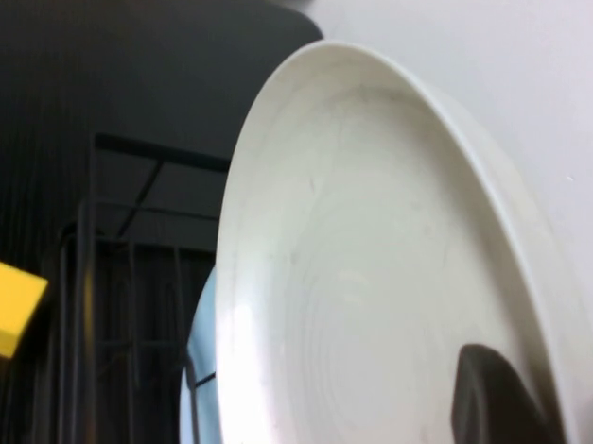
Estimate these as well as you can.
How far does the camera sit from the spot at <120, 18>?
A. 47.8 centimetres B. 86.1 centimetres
A
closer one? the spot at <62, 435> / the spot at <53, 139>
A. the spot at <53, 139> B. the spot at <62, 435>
B
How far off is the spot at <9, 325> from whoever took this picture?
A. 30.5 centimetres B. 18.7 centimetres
A
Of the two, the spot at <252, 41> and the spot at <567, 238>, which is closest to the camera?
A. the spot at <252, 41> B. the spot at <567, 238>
B
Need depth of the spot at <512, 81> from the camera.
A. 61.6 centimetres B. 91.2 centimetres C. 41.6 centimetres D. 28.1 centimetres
C
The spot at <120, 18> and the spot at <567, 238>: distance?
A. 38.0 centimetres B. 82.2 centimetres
A
